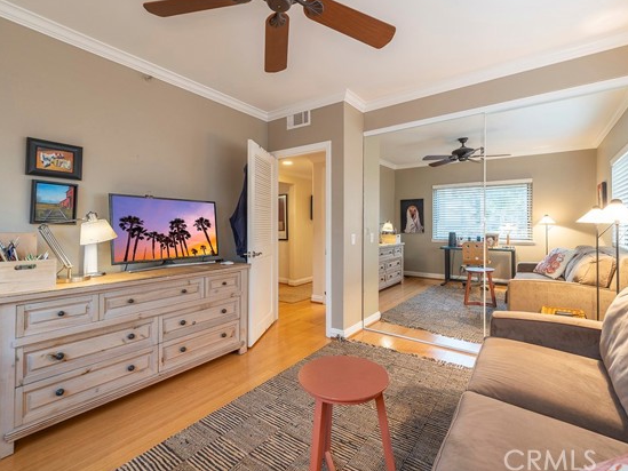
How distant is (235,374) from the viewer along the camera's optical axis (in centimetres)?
250

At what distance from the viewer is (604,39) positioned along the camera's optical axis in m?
2.22

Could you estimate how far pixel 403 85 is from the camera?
9.90 ft

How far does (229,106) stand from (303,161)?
1.87 meters

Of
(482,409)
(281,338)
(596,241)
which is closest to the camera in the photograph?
(482,409)

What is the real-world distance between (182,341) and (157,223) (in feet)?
3.33

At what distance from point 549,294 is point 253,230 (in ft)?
9.21

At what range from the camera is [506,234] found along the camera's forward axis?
286cm

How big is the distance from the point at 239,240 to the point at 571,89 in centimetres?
324

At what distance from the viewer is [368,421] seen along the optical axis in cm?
185

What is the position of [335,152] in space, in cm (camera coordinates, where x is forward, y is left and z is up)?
(329, -25, 92)

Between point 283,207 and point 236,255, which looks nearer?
point 236,255

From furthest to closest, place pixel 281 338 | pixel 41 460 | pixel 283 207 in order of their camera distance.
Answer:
pixel 283 207 > pixel 281 338 > pixel 41 460

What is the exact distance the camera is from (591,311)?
242 cm

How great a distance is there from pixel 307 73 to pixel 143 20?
1323mm

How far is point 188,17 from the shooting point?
208cm

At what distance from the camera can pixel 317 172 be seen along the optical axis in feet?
15.7

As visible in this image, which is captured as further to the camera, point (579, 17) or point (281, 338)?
point (281, 338)

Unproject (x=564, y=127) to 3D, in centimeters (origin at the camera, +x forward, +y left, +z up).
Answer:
(256, -221, 95)

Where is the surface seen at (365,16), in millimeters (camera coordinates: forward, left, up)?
(1585, -278, 1173)

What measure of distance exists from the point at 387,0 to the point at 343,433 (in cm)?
268

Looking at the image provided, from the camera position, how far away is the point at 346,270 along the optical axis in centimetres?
330

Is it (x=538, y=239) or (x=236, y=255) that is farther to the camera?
(x=236, y=255)
